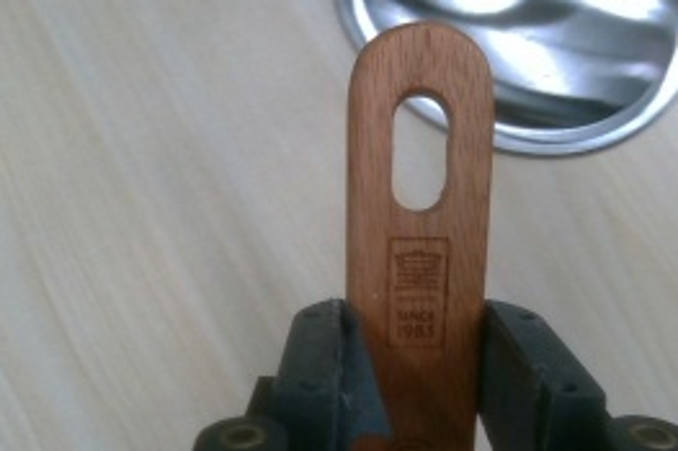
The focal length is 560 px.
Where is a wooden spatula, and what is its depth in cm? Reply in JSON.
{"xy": [416, 251], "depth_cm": 9.2}
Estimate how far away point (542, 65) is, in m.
0.20
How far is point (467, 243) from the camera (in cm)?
9.3
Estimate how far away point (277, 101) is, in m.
0.19
